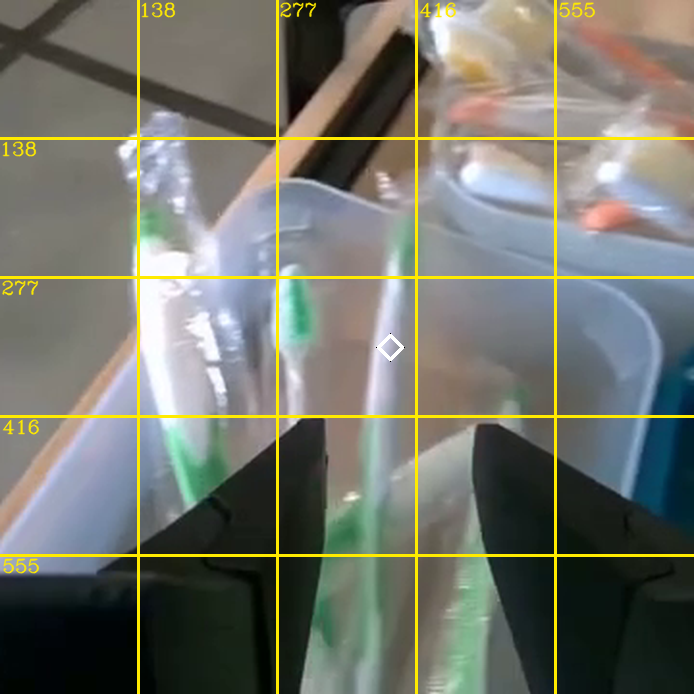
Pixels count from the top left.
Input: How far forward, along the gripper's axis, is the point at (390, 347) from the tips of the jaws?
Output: The fingertips would come level with the point at (390, 347) after a forward move of 0.067 metres.
